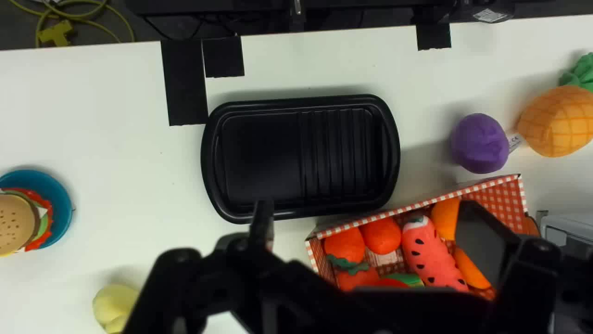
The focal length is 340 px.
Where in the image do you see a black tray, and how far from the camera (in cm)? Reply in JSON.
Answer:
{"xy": [301, 157], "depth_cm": 46.6}

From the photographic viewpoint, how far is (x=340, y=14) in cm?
49.2

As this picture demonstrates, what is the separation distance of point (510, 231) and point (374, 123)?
0.35 meters

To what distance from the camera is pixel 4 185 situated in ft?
1.33

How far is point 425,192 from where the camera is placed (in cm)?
50.0

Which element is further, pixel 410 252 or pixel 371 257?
pixel 371 257

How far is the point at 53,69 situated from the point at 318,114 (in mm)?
331

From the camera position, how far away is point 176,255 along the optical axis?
10.6 cm

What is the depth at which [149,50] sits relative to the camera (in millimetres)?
423

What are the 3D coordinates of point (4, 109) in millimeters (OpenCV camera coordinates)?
(-354, -70, 410)

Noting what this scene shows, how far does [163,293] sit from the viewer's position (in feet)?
0.30

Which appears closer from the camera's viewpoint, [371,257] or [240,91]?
[240,91]

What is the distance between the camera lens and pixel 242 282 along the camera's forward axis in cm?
11.0

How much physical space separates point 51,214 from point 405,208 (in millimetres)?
426

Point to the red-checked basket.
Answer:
(417,208)

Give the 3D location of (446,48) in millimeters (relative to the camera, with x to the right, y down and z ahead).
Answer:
(208, -165, 475)

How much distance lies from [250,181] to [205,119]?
0.330 ft

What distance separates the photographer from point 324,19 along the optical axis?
18.82 inches

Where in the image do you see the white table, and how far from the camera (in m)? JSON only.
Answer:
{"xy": [106, 116], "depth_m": 0.426}
